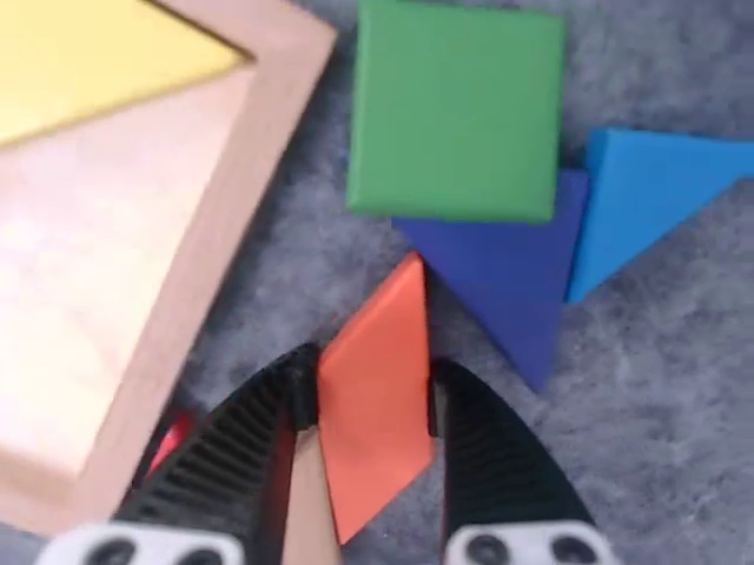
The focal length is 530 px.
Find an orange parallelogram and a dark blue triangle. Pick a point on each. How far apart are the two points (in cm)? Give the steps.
Orange parallelogram: at (377, 400), depth ~ 11.6 cm
Dark blue triangle: at (514, 271), depth ~ 11.0 cm
Offset in the image plane ~ 4.0 cm
Depth offset = 11.6 - 11.0 = 0.6 cm
Total distance = sqrt(offset in the image plane**2 + depth offset**2) = sqrt(4.0**2 + 0.6**2) = 4.0 cm
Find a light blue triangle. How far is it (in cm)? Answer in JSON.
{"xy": [641, 188], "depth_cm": 10.6}
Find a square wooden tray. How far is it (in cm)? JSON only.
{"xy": [235, 212], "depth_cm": 10.4}
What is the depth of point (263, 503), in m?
0.08
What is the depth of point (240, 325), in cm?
11.9
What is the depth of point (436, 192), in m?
0.10
